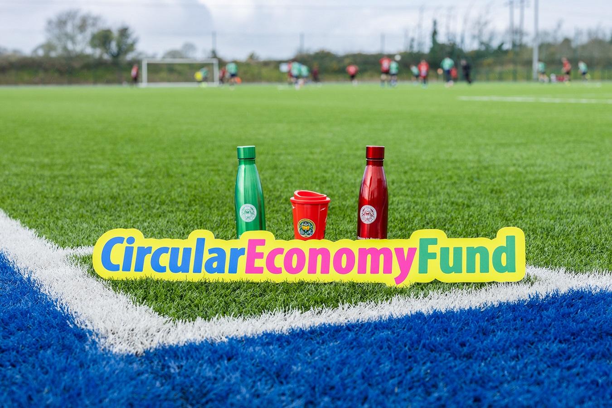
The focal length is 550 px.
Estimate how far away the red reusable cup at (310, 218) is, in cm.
209.0
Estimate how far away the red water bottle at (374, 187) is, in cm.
204.1
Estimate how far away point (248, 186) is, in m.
2.121
